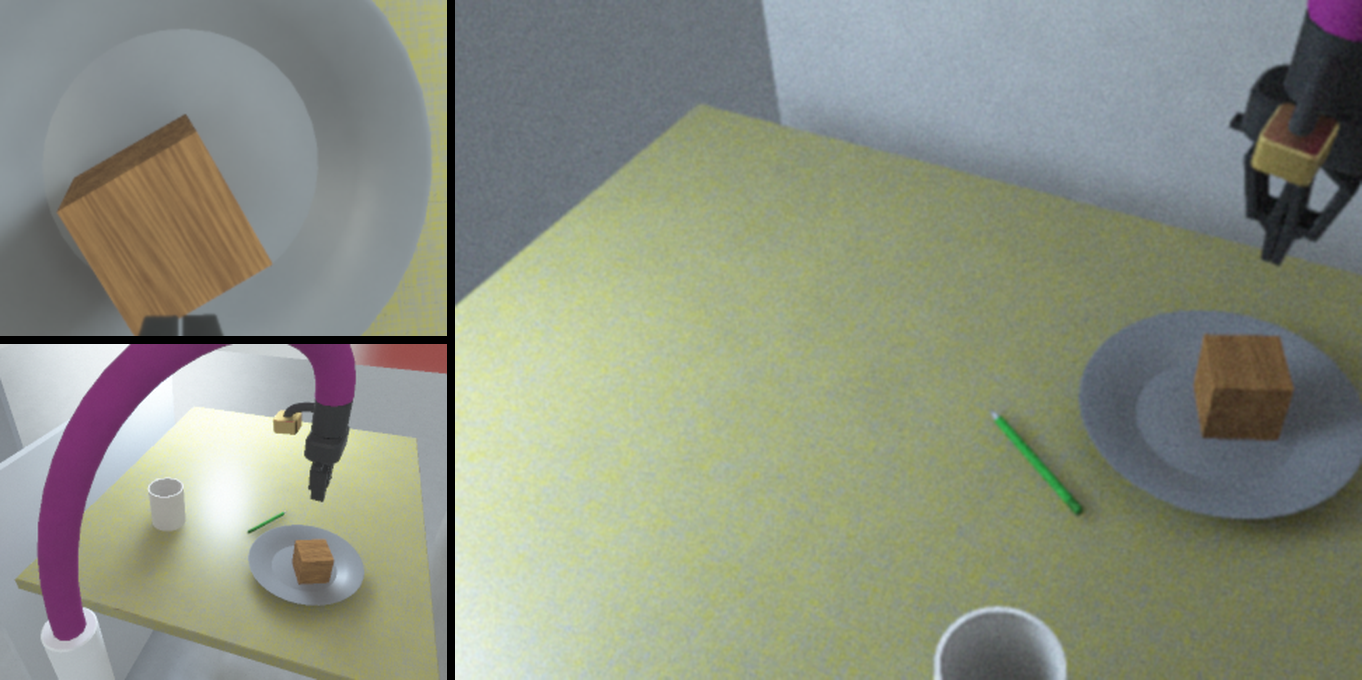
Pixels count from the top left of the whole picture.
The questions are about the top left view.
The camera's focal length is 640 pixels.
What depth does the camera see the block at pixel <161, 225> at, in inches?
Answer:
About 9.4in.
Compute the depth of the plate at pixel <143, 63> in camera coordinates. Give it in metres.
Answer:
Its depth is about 0.285m.
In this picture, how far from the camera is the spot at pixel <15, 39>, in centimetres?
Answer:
Approximately 26.5cm.
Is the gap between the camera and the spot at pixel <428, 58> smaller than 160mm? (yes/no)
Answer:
no
